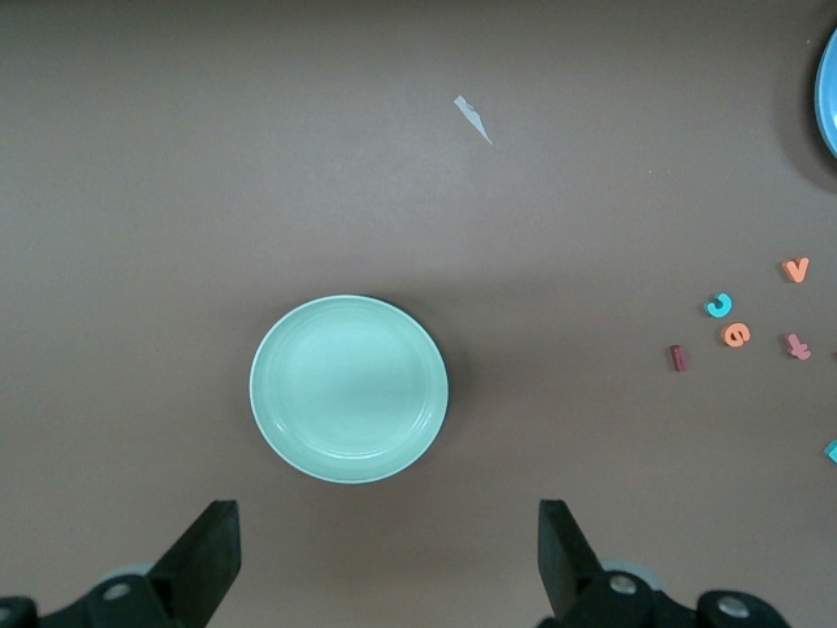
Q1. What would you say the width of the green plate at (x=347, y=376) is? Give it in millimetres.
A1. 197 mm

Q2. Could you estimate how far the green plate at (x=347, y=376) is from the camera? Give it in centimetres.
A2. 52.2 cm

